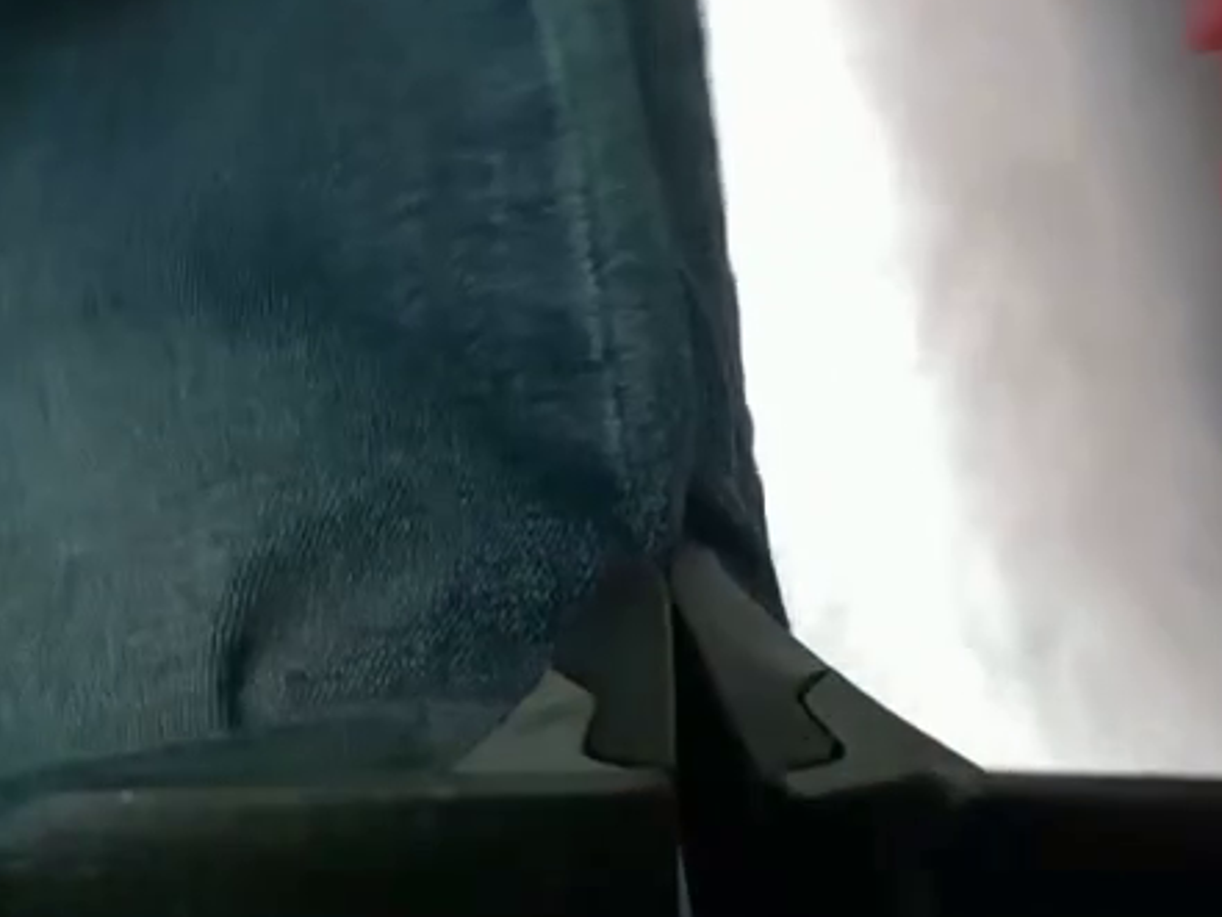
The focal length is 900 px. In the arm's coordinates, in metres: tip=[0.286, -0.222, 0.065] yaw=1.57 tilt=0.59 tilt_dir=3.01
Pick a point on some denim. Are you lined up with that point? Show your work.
Denim: pixel (253, 286)
Where the gripper would land: (594, 611)
Error right in the picture ≈ -0.060 m
Error up in the picture ≈ 0.051 m
Picture right, in the arm's axes = (cos(yaw), sin(yaw)) = (cos(1.57), sin(1.57)) = (0.001, 1.000)
Picture up, in the arm's axes = (-sin(yaw), cos(yaw)) = (-1.000, 0.001)
Move = error right · picture right + error up · picture up = -0.060 · (0.001, 1.000) + 0.051 · (-1.000, 0.001) = (-0.051, -0.060) m
Target = tip + move = (0.286, -0.222) + (-0.051, -0.060) = (0.235, -0.282) m
Distance to move = √((-0.051)² + (-0.060)²) = 0.079 m
Lined up (within 0.02 m)? 0.079 ≥ 0.02, so no
